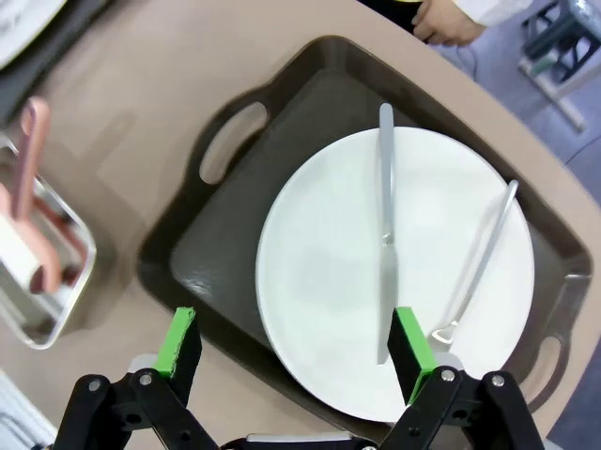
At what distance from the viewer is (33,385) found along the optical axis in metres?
0.258

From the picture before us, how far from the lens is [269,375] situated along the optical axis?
0.265 metres

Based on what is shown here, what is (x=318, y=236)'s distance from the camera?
28.0 cm

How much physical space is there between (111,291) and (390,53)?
362mm

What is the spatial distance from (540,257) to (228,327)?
0.327 meters

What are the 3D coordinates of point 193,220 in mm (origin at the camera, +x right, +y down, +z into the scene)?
(-94, -8, 287)

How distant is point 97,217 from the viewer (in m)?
0.281

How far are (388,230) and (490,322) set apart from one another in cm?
13.7

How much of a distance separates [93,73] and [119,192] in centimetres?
14.7

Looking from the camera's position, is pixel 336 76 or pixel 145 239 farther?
pixel 336 76

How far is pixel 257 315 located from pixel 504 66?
1584 millimetres

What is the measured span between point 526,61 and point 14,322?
1.846 m

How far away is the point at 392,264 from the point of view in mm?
290

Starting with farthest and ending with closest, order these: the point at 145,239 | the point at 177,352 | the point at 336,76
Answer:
the point at 336,76 → the point at 145,239 → the point at 177,352

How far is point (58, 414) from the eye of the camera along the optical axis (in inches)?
10.12

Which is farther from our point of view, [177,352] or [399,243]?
[399,243]

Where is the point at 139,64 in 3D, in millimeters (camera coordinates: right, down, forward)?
(-169, -173, 297)

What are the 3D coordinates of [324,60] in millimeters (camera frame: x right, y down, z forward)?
(22, -168, 307)

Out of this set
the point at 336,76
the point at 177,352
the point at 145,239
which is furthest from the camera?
the point at 336,76

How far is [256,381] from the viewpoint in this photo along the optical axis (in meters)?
0.278

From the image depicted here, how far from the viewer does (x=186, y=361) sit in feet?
0.364

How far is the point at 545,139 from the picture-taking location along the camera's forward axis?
1.221 m
